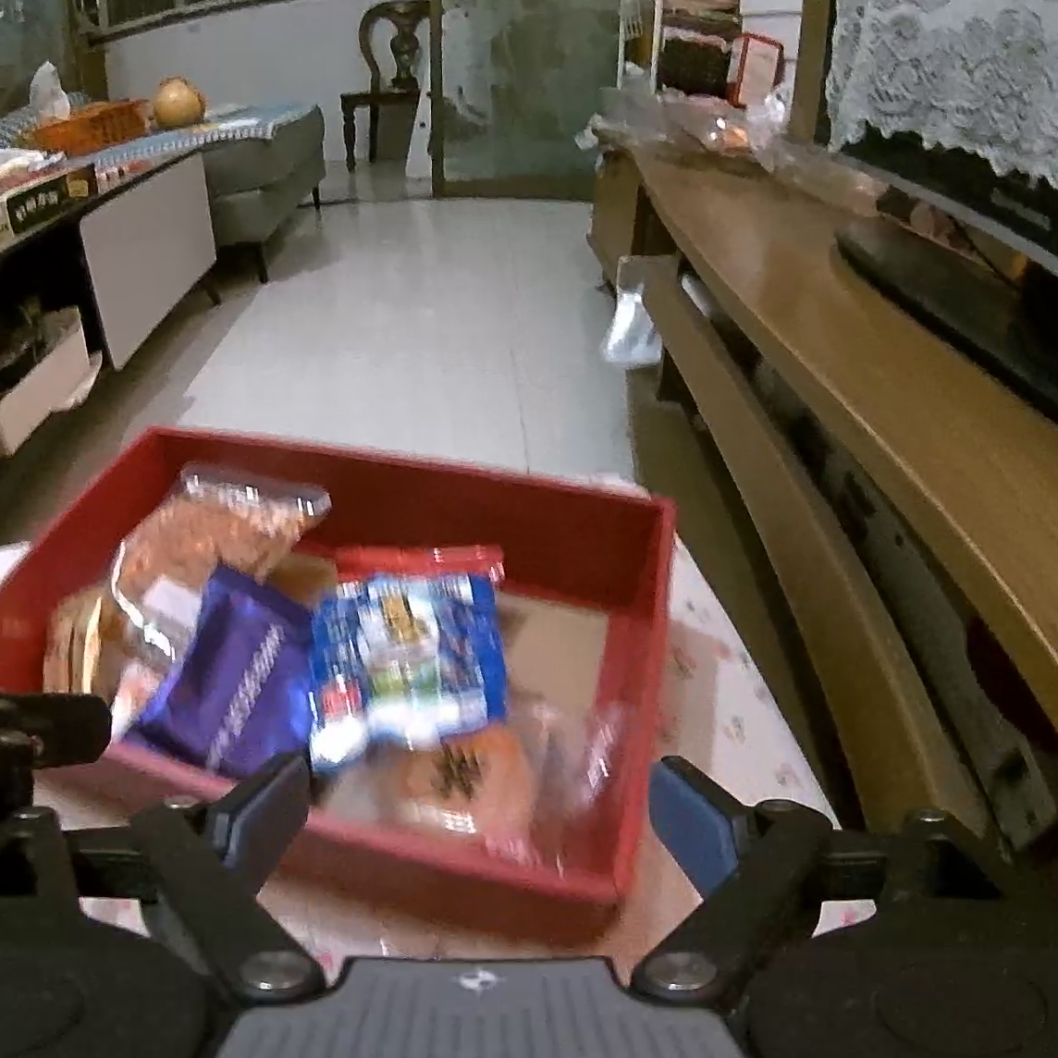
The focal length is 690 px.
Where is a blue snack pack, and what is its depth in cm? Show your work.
Location: (406, 655)
Edges: (311, 678), (503, 650)
Apparent size = √((503 − 311)² + (678 − 650)²) = 194 px
Physical size ≈ 6.8 cm
Depth = focal length × physical size ÷ apparent size = 690 × 6.8 ÷ 194 = 24.2 cm
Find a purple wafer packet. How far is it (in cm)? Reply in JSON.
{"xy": [237, 700], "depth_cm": 26.5}
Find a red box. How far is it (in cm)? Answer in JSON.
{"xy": [581, 546], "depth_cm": 32.7}
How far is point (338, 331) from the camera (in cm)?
128.7
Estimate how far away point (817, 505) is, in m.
0.354
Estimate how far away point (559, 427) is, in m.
1.016
